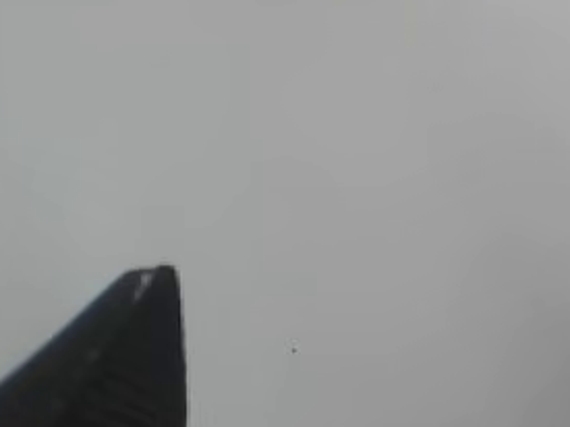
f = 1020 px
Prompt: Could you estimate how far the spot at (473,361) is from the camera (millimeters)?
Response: 363

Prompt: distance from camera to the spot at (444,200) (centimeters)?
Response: 39.1

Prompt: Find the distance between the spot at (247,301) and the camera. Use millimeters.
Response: 379

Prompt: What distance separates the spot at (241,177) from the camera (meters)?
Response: 0.403

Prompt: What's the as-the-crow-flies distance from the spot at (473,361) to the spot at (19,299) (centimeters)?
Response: 16.4

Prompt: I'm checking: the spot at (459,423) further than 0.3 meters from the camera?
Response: Yes.

